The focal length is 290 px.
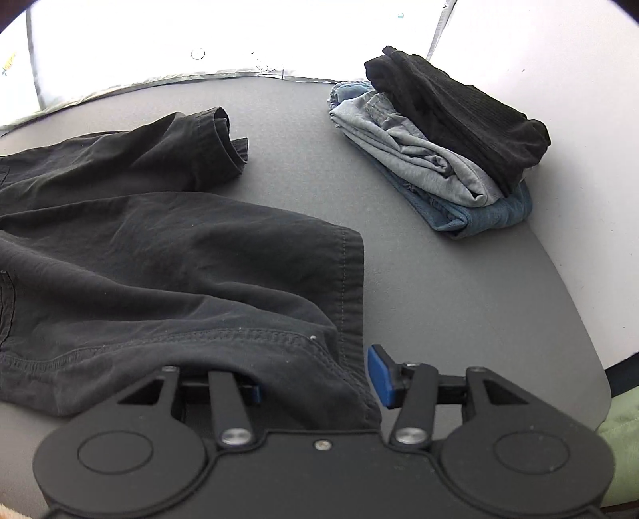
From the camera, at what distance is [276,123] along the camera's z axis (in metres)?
0.407

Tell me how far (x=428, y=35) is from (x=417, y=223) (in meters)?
0.504

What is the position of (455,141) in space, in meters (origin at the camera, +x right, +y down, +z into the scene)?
(0.165, -0.177, 0.330)

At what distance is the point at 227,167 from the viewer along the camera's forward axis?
0.921ft

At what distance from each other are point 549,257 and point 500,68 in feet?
1.169

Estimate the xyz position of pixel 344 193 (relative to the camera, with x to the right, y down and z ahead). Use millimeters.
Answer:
(23, -103, 350)

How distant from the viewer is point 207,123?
0.249m

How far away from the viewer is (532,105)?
1.162 ft

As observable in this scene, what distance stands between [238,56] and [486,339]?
2.084ft

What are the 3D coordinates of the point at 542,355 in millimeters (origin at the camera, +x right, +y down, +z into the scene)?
(264, 91, 292)

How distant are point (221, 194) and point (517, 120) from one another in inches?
16.11

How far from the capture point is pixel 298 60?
49.1 centimetres

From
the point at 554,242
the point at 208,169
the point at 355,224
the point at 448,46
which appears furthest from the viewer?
the point at 448,46

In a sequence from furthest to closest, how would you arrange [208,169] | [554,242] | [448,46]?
[448,46], [554,242], [208,169]

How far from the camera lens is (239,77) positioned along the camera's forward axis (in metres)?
0.482

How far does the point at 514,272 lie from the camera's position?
351mm

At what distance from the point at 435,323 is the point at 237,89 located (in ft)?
1.639

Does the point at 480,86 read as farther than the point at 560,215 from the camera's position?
Yes

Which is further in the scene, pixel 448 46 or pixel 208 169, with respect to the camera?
pixel 448 46

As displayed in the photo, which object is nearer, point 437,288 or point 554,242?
point 437,288

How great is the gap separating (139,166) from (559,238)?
0.593 meters

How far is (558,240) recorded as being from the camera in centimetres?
37.6

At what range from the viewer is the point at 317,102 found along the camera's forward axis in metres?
0.472
